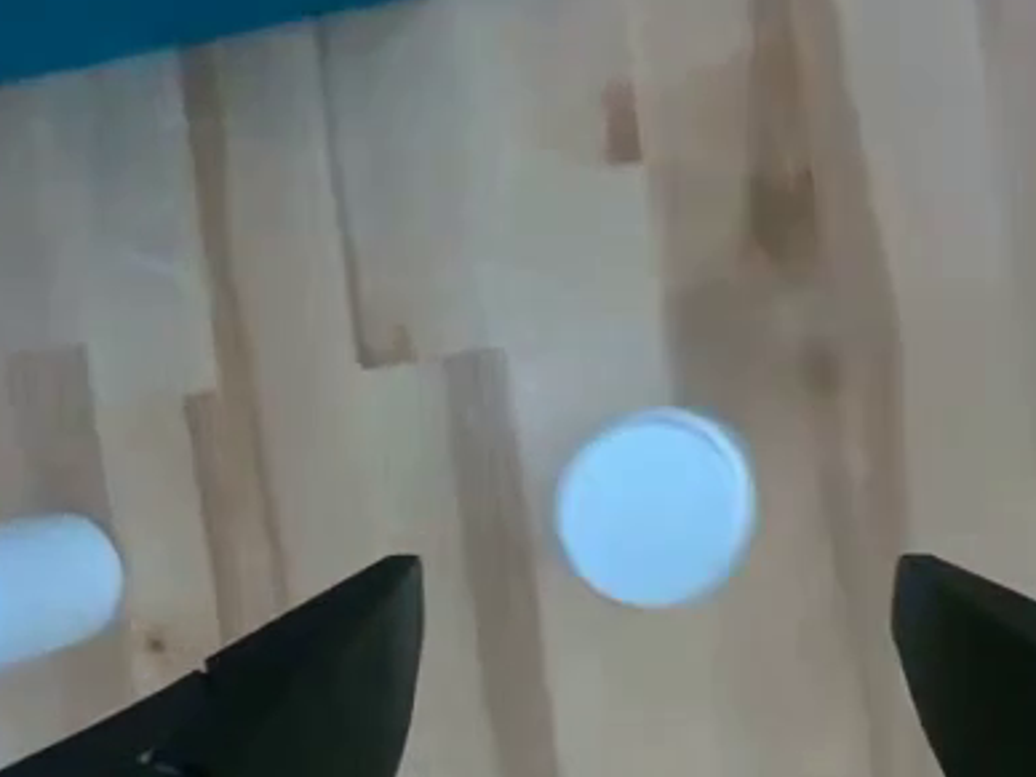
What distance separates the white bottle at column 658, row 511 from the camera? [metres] around 0.166 meters
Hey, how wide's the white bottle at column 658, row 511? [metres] around 0.038 meters
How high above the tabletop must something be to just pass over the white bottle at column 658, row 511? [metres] around 0.071 meters
